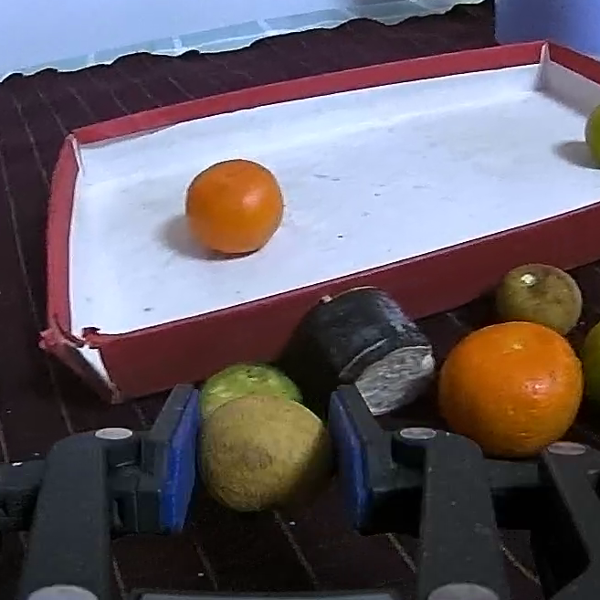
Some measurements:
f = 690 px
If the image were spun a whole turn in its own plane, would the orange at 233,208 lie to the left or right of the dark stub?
left
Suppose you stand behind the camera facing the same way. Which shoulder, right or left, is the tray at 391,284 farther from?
left
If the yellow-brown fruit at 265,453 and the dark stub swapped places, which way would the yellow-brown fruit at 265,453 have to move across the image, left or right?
right
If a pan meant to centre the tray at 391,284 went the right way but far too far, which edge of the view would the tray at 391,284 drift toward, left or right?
left
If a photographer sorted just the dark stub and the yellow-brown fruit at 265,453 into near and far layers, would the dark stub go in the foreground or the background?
the background
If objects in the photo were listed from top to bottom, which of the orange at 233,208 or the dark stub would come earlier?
the orange
